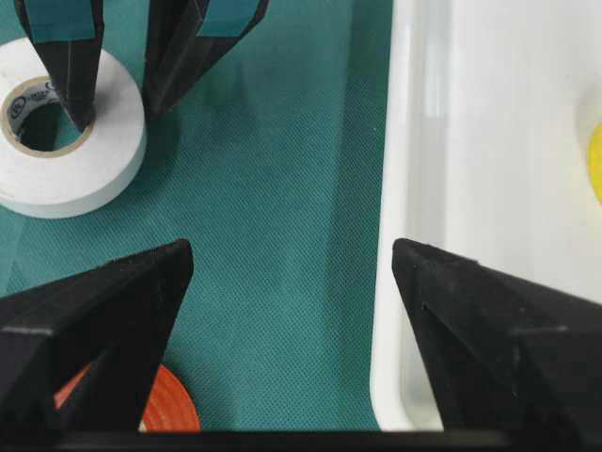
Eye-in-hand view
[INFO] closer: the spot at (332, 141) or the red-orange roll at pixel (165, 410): the red-orange roll at pixel (165, 410)
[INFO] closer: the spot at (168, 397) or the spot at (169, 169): the spot at (168, 397)
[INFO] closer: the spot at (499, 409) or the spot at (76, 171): the spot at (499, 409)
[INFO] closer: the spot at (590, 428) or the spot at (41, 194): the spot at (590, 428)
